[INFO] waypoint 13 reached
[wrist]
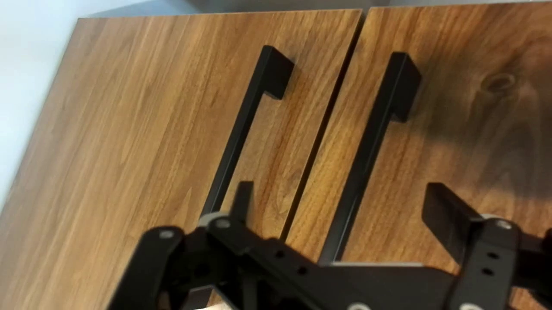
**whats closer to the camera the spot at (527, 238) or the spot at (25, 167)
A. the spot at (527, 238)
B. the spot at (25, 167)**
A. the spot at (527, 238)

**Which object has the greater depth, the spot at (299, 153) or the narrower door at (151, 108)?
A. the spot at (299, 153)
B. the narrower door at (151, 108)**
B. the narrower door at (151, 108)

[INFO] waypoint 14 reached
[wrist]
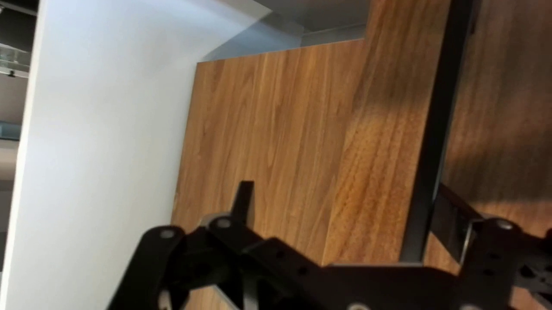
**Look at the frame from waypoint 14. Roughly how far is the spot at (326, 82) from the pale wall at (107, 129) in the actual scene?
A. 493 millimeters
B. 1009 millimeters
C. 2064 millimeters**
A. 493 millimeters

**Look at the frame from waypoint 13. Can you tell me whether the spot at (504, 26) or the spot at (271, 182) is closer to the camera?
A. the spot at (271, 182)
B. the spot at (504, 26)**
B. the spot at (504, 26)

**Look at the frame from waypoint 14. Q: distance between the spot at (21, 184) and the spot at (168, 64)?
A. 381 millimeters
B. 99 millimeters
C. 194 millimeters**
A. 381 millimeters

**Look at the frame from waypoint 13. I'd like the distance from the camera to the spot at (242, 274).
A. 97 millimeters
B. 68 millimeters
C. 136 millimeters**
A. 97 millimeters

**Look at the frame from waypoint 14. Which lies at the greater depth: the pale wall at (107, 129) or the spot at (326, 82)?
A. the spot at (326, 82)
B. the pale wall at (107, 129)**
B. the pale wall at (107, 129)

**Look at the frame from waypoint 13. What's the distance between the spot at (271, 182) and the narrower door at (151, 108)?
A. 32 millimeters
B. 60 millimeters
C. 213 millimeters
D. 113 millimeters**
C. 213 millimeters

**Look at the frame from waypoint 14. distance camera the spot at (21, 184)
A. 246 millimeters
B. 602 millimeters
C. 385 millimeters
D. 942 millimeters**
B. 602 millimeters

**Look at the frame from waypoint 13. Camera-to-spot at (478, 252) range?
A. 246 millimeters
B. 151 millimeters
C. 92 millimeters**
C. 92 millimeters

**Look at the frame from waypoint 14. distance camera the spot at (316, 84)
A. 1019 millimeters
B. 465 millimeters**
B. 465 millimeters

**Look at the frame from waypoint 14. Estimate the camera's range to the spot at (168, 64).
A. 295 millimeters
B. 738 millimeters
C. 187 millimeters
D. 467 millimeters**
B. 738 millimeters

